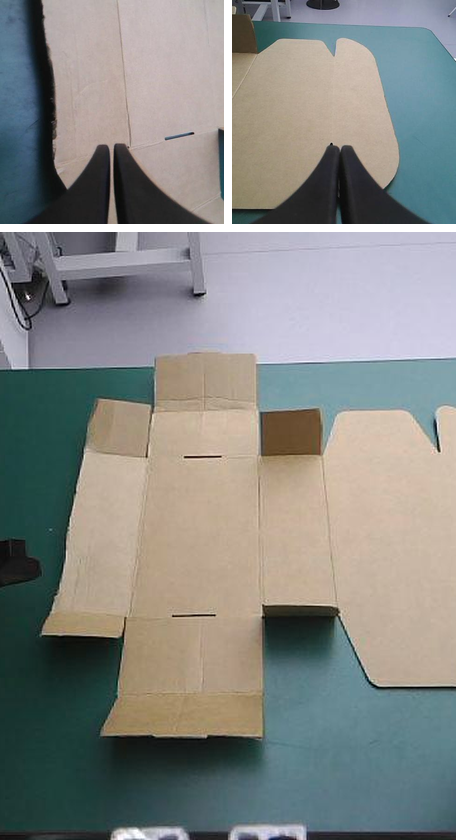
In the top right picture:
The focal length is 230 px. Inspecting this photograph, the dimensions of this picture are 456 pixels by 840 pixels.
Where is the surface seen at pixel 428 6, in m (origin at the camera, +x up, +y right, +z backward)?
(1.406, 1.122, -3.076)

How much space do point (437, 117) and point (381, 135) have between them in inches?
4.62

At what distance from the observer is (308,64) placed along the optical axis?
51.1 cm

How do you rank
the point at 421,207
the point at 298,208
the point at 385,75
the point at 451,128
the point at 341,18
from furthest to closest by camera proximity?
the point at 341,18 > the point at 385,75 > the point at 451,128 > the point at 421,207 > the point at 298,208

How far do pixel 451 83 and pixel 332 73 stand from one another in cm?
25.3

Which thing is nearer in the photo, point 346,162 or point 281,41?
point 346,162

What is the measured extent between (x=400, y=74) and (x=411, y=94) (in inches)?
2.84

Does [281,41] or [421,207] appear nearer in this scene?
[421,207]

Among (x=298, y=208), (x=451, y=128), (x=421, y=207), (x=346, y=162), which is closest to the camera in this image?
(x=298, y=208)

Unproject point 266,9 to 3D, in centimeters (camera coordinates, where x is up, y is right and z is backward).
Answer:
(115.4, -86.6, -252.9)

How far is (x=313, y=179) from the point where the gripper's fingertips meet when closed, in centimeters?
3.9

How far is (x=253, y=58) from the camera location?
509 mm

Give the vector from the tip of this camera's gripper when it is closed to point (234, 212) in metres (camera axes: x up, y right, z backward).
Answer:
(-0.085, -0.120, -0.137)

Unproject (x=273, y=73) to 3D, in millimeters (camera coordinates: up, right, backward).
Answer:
(82, -148, -476)

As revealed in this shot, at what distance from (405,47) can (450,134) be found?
314 millimetres

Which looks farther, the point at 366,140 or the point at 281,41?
the point at 281,41

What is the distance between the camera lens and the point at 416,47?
2.036ft

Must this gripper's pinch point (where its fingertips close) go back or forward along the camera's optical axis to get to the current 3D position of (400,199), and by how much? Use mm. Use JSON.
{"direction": "forward", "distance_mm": 168}

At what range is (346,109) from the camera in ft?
1.334

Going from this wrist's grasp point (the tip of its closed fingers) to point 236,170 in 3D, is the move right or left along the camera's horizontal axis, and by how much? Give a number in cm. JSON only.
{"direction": "left", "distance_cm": 13.5}

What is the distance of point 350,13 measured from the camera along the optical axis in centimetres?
273.0

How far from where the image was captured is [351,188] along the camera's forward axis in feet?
0.265

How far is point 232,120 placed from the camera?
1.191 feet

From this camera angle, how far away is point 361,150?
0.341m

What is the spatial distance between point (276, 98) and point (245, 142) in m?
0.108

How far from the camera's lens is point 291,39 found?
60.0cm

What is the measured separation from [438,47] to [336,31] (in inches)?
11.28
